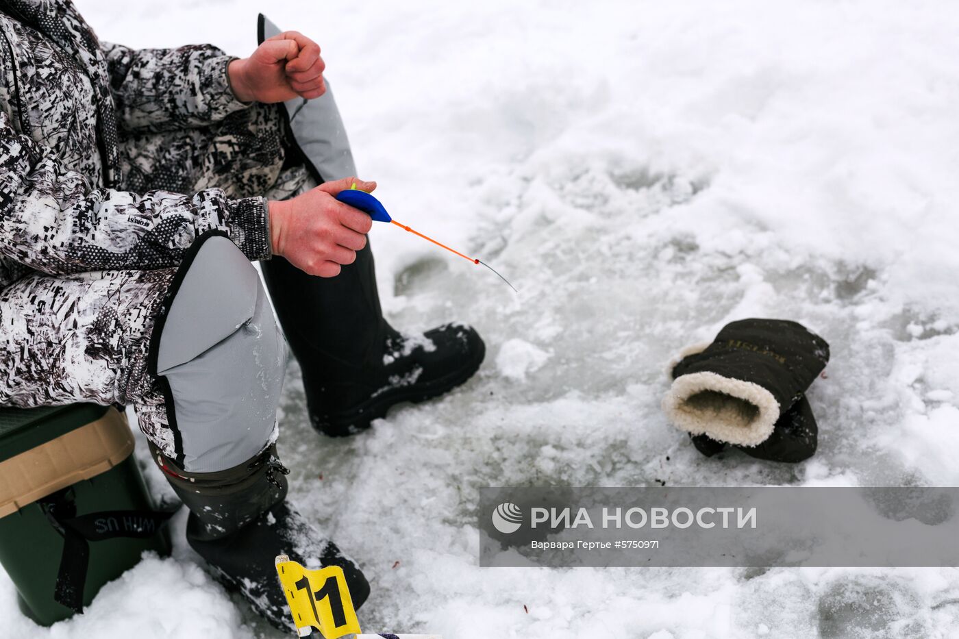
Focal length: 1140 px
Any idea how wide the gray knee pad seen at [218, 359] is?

0.15 m

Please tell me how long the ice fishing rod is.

0.23 m

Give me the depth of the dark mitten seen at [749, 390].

1.46 m

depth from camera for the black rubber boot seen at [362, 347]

1.65 m

